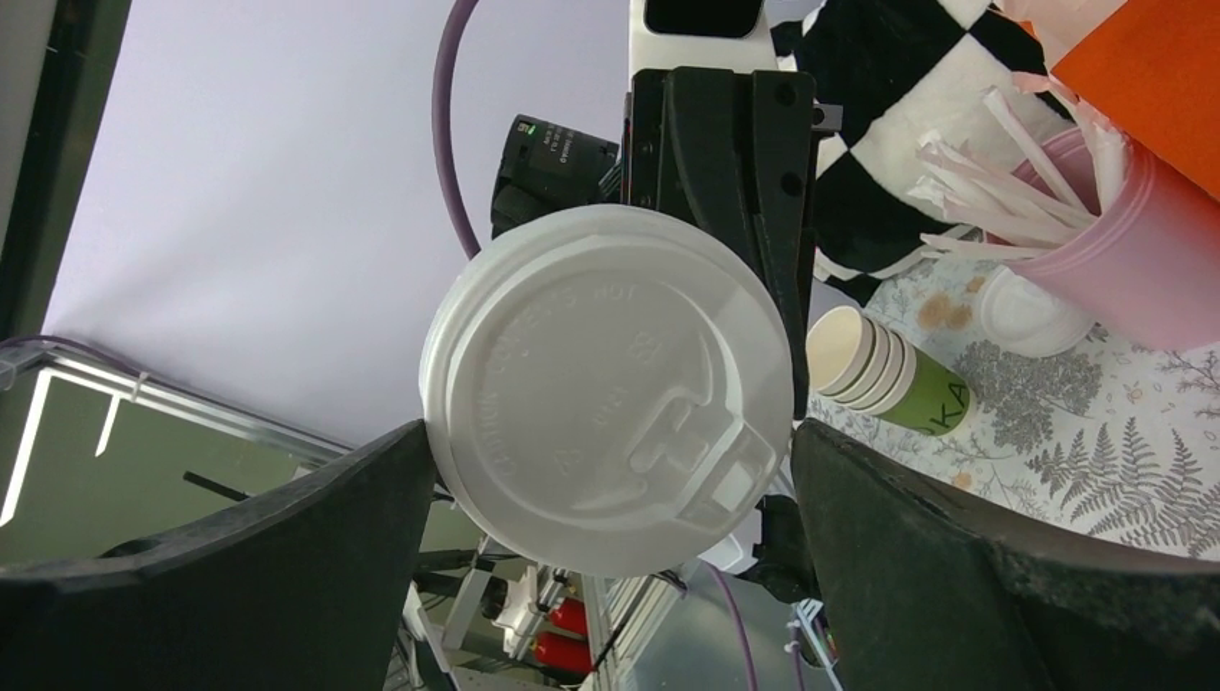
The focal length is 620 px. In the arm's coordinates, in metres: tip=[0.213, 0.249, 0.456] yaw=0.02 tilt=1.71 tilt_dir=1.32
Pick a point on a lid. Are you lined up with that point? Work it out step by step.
Lid: at (607, 363)
Spot straight below the gripper: (612, 429)
Error right in the picture: about 0.016 m
Error up in the picture: about 0.001 m
Picture right, in the arm's axes = (cos(yaw), sin(yaw)) = (cos(0.02), sin(0.02)) = (1.000, 0.020)
Picture up, in the arm's axes = (-sin(yaw), cos(yaw)) = (-0.020, 1.000)
Move = error right * picture right + error up * picture up = 0.016 * (1.000, 0.020) + 0.001 * (-0.020, 1.000) = (0.016, 0.001) m
Goal = tip + move = (0.213, 0.249) + (0.016, 0.001) = (0.229, 0.250) m
Length of the move = sqrt(0.016^2 + 0.001^2) = 0.016 m
Lined up (within 0.02 m)? 0.016 < 0.02, so yes
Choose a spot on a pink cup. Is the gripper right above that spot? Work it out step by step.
Pink cup: at (1137, 267)
Spot straight below the gripper: (612, 429)
Error right in the picture: about 0.095 m
Error up in the picture: about 0.261 m
Picture right, in the arm's axes = (cos(yaw), sin(yaw)) = (cos(0.02), sin(0.02)) = (1.000, 0.020)
Picture up, in the arm's axes = (-sin(yaw), cos(yaw)) = (-0.020, 1.000)
Move = error right * picture right + error up * picture up = 0.095 * (1.000, 0.020) + 0.261 * (-0.020, 1.000) = (0.090, 0.263) m
Goal = tip + move = (0.213, 0.249) + (0.090, 0.263) = (0.303, 0.512) m
Length of the move = sqrt(0.090^2 + 0.263^2) = 0.278 m
Lined up (within 0.02 m)? 0.278 >= 0.02, so no
